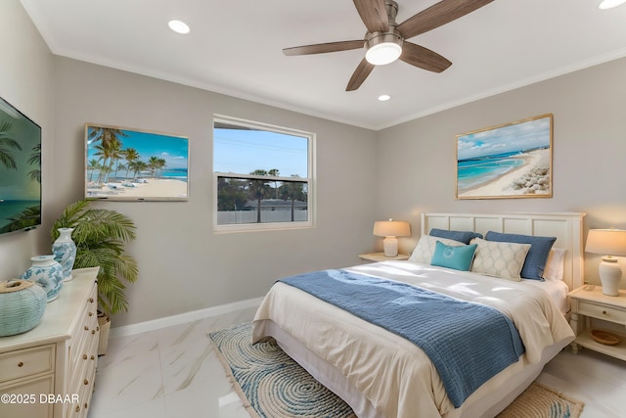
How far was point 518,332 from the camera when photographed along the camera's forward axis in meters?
1.73

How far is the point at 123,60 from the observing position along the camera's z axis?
2.57 metres

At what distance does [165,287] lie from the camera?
2887mm

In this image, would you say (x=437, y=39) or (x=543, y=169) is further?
(x=543, y=169)

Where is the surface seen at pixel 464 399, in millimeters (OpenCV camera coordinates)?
(723, 912, 1324)

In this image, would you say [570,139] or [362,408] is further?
[570,139]

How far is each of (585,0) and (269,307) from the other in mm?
3148

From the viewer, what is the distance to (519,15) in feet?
6.41

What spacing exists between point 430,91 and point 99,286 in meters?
3.84

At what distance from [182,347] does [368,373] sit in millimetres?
1851

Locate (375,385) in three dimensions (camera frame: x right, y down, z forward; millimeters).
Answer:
(318, 901, 1417)

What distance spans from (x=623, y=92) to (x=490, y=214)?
4.90 feet

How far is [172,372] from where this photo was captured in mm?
2133

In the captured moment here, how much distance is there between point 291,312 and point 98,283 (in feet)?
5.31

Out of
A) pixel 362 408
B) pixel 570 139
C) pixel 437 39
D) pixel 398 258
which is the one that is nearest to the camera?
pixel 362 408

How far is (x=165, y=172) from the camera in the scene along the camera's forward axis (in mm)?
2830

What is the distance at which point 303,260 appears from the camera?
3889 mm

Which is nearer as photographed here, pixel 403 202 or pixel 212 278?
pixel 212 278

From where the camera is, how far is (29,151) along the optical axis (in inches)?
69.9

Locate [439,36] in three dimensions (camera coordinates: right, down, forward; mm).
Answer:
(1002, -1362, 2191)

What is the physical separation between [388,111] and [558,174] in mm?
2080

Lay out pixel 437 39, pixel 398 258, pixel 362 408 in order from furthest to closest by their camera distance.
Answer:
1. pixel 398 258
2. pixel 437 39
3. pixel 362 408

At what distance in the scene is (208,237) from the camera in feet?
10.3
